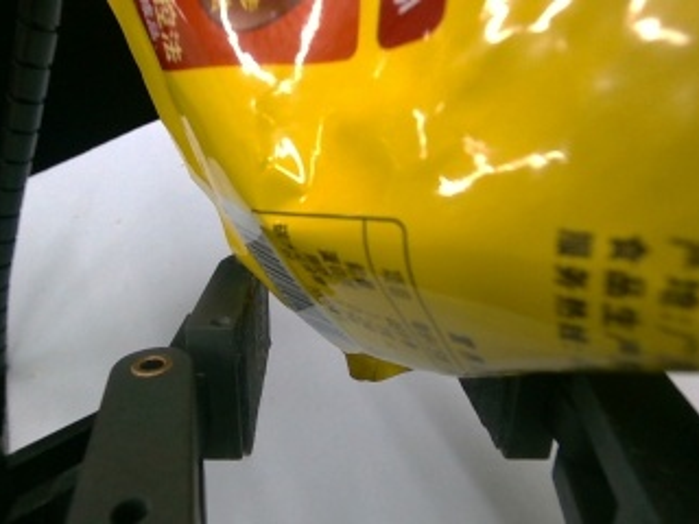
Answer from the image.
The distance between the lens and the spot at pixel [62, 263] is 9.9 inches.
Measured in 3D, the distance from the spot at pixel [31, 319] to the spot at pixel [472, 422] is 8.4 inches.
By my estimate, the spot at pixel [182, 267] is 9.3 inches from the camera.
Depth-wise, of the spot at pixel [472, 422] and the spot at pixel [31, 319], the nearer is the spot at pixel [472, 422].
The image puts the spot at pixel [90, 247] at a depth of 10.1 inches.
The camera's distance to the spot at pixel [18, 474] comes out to 2.4 inches.
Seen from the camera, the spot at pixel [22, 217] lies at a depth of 11.2 inches.
